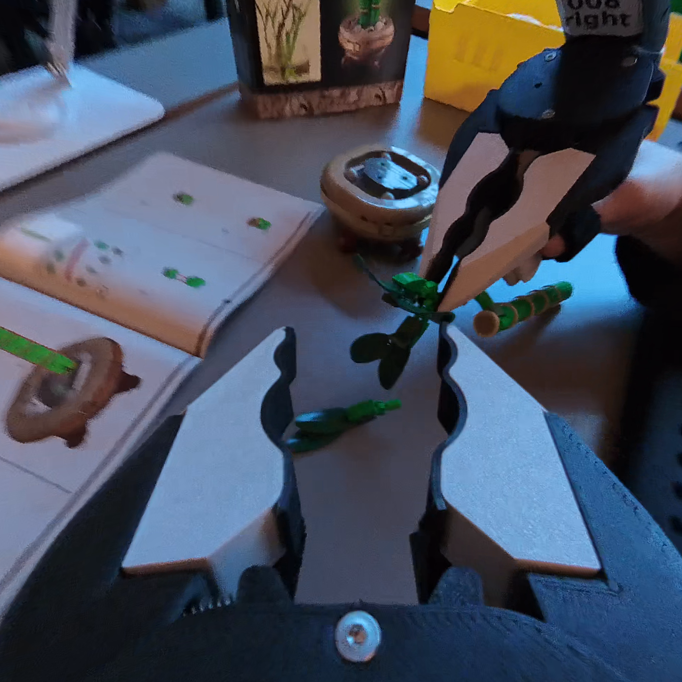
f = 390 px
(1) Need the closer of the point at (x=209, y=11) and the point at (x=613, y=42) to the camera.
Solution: The point at (x=613, y=42).
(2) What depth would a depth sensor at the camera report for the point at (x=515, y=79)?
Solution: Approx. 21.8 cm.
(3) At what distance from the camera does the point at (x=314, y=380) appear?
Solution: Approx. 25.8 cm.
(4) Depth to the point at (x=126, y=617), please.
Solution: Approx. 5.6 cm.
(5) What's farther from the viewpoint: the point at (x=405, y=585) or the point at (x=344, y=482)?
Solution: The point at (x=344, y=482).
